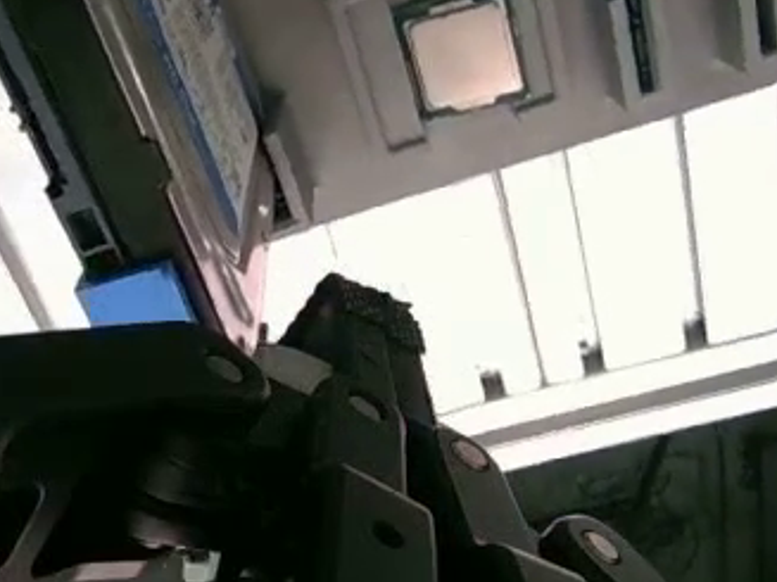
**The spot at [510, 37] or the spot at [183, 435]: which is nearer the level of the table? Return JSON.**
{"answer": "spot at [510, 37]"}

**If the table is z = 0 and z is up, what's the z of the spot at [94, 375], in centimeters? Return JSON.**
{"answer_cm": 24.1}

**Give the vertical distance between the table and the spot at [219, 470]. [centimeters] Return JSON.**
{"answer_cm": 23.8}

